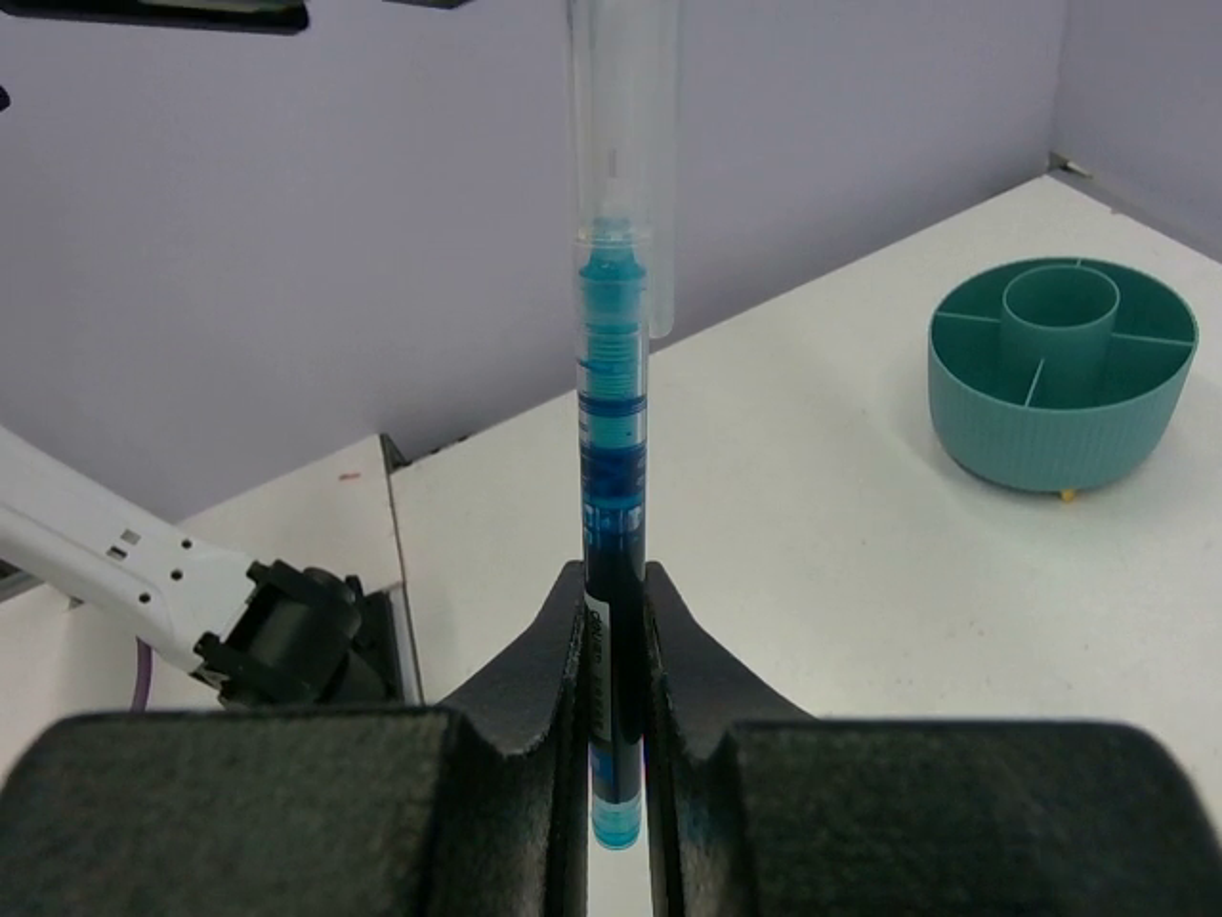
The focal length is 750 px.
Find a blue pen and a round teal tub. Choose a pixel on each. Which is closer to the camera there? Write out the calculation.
Blue pen: pixel (611, 363), depth ~ 10.0 cm
Round teal tub: pixel (1064, 373), depth ~ 45.3 cm
Depths: 10.0 < 45.3
Closer to the camera: blue pen
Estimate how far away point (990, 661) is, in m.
0.44
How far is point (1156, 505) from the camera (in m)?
0.47
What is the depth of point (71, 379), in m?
0.60
